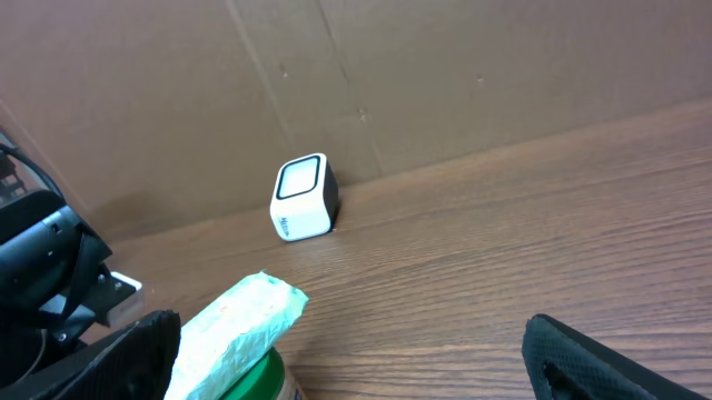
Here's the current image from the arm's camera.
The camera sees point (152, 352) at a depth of 8 cm.
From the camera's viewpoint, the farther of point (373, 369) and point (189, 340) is point (373, 369).
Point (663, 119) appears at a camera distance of 47 cm.
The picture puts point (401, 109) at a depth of 59 cm.
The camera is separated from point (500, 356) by 27 cm.
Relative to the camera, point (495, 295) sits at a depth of 32 cm.
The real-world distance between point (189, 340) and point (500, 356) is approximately 22 cm.
